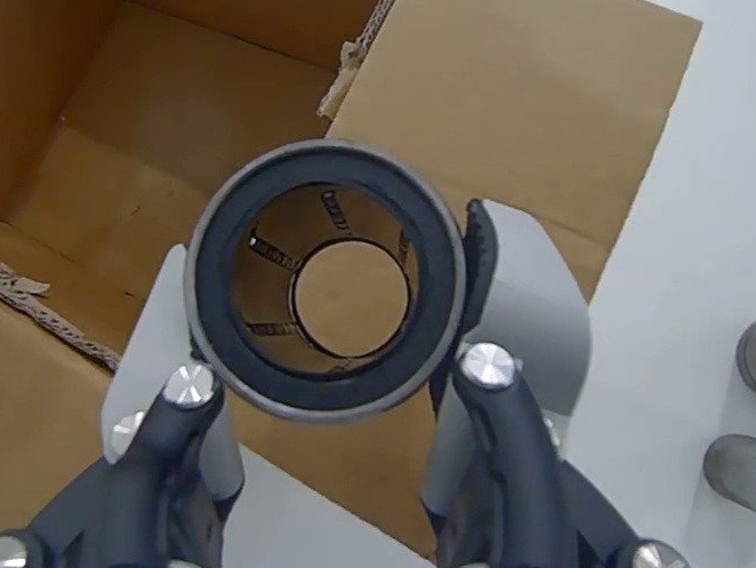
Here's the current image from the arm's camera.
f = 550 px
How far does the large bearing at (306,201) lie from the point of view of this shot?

11.1 centimetres.

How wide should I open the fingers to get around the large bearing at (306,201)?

Roughly 5.1 centimetres.

